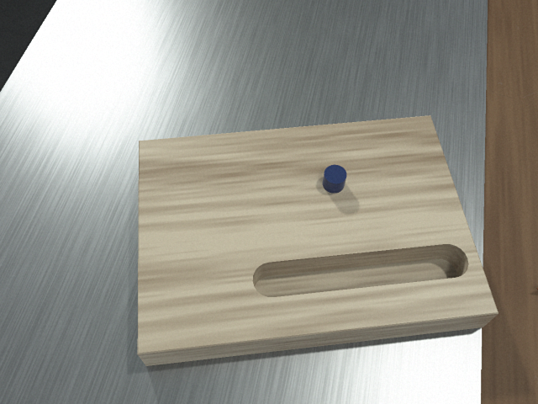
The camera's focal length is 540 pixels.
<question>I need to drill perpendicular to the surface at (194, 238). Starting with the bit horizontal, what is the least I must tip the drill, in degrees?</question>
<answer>90°</answer>
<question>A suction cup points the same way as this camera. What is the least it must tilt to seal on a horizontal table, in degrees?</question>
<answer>31°</answer>
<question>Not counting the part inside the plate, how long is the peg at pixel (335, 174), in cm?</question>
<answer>1cm</answer>
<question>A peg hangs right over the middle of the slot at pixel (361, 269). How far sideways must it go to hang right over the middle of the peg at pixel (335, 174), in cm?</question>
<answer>5cm</answer>
